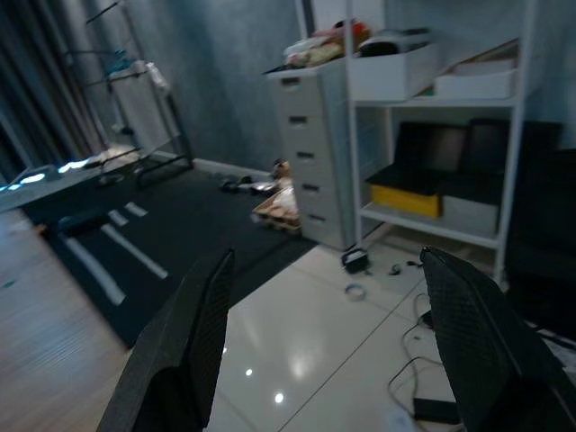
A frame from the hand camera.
Question: Measure how far point (301, 418) and point (410, 362) are from each other. (Unit: metres)
Answer: 0.345 meters

Question: What's the range from the camera to point (498, 225), in metres?
Answer: 1.128 meters

Question: Work out how far point (410, 362) is from the camera's viewpoint. (Unit: metres)
Answer: 1.027 meters

